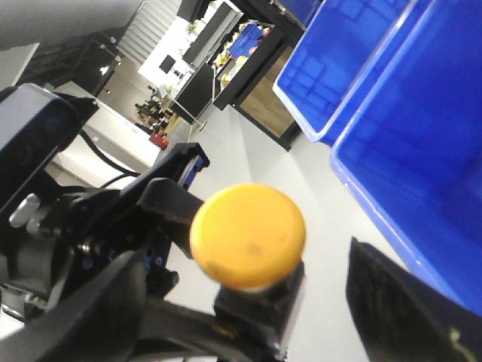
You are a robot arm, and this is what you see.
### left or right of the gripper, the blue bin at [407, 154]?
right

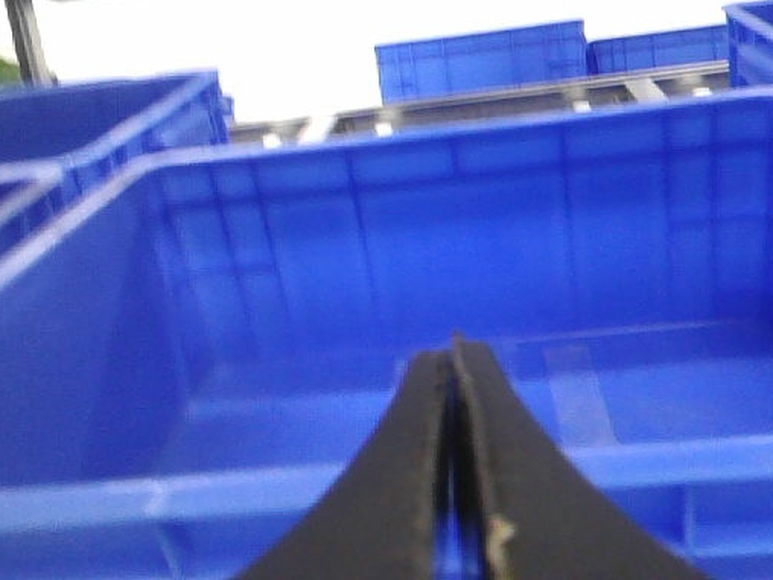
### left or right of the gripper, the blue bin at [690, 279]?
right

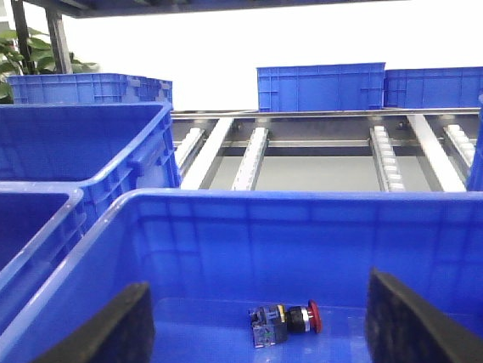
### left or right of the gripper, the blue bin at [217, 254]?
left

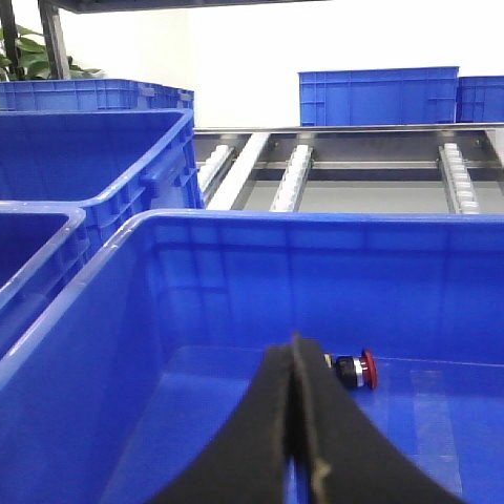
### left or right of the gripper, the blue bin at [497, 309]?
right

